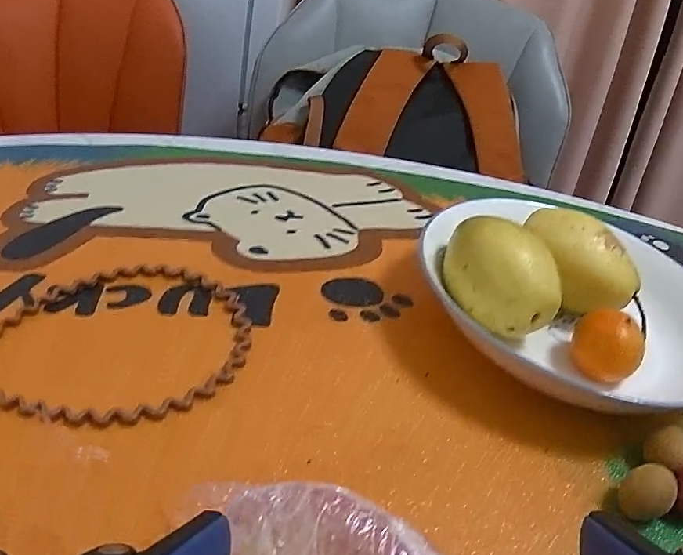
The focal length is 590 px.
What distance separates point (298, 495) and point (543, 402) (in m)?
0.15

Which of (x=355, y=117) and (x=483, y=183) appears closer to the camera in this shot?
(x=483, y=183)

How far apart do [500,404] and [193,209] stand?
0.26 metres

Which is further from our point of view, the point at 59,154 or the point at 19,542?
the point at 59,154

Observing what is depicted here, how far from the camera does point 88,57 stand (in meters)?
0.92

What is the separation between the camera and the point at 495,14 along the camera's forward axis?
0.84 m

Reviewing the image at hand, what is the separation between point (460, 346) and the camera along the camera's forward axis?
1.035ft

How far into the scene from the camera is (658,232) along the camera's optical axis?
1.702ft

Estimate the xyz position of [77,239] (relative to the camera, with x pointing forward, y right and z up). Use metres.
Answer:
(0.366, -0.178, 0.031)

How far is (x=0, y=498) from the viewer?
198 mm

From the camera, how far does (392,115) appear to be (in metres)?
0.75

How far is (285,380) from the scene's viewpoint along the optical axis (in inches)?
10.93

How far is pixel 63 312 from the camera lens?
0.30m

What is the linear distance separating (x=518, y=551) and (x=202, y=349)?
0.587ft

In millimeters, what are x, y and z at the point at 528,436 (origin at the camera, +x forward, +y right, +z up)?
(263, 90, -75)

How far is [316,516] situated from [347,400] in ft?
0.28

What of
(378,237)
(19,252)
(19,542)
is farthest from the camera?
(378,237)

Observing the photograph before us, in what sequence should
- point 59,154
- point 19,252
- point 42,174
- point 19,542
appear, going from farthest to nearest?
point 59,154 → point 42,174 → point 19,252 → point 19,542

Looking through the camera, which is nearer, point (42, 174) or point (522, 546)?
point (522, 546)

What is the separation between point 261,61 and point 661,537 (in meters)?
0.81

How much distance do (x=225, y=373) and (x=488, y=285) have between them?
13.6 centimetres

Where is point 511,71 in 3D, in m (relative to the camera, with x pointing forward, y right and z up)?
(0.822, 0.245, 0.320)

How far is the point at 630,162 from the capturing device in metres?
1.57
